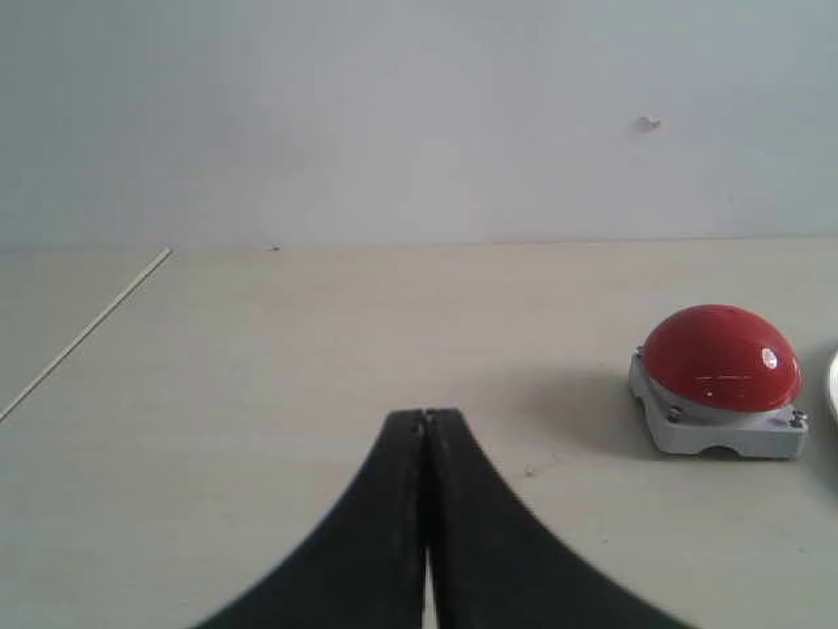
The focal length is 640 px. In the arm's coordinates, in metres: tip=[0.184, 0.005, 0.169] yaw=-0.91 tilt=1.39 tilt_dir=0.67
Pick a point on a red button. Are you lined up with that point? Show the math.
Red button: at (723, 361)
Where the gripper would land if lowered vertically: below the picture
Offset right in the picture ≈ 0.176 m
Offset up in the picture ≈ 0.222 m
Picture right, in the arm's axes = (cos(yaw), sin(yaw)) = (cos(-0.91), sin(-0.91)) = (0.614, -0.790)
Picture up, in the arm's axes = (-sin(yaw), cos(yaw)) = (0.790, 0.614)
Move = offset right × picture right + offset up × picture up = 0.176 × (0.614, -0.790) + 0.222 × (0.790, 0.614) = (0.283, -0.003) m
Target = tip + move = (0.184, 0.005) + (0.283, -0.003) = (0.467, 0.002) m
Distance to move = √(0.283² + (-0.003)²) = 0.283 m
Lined up (within 0.02 m)? 0.283 ≥ 0.02, so no
